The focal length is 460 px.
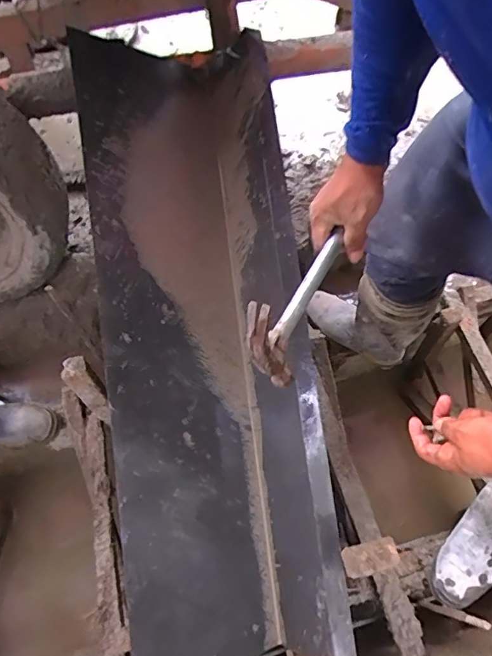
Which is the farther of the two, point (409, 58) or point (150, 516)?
point (150, 516)

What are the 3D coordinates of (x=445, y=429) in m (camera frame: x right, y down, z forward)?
(0.230, 0.117, 0.514)

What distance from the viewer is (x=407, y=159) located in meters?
0.677

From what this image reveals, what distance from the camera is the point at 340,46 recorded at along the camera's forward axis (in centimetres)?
113.4

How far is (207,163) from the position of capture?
3.415 feet

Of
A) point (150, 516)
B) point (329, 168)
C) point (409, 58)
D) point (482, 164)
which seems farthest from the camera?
point (329, 168)

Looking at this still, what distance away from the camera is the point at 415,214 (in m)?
0.662

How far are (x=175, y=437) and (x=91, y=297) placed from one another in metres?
0.548

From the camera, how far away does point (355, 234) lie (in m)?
0.578

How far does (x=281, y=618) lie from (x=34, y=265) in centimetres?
92.0

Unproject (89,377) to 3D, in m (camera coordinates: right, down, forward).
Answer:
(-0.306, 0.098, 0.919)

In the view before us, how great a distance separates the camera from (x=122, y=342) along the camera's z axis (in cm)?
83.9

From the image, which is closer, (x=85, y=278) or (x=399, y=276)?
(x=399, y=276)

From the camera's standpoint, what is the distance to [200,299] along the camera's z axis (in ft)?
3.138

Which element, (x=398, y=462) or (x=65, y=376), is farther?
(x=398, y=462)

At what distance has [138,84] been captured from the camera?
94.9 centimetres

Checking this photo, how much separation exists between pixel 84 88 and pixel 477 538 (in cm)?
116.7

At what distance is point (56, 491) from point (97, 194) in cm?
111.0

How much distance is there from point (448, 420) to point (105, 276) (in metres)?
0.604

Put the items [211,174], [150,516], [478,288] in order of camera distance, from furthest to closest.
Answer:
1. [478,288]
2. [211,174]
3. [150,516]

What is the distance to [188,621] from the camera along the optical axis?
31.83 inches

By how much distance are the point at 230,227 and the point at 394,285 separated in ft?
1.202

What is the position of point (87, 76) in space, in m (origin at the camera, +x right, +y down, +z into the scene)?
(-0.292, -0.463, 0.900)
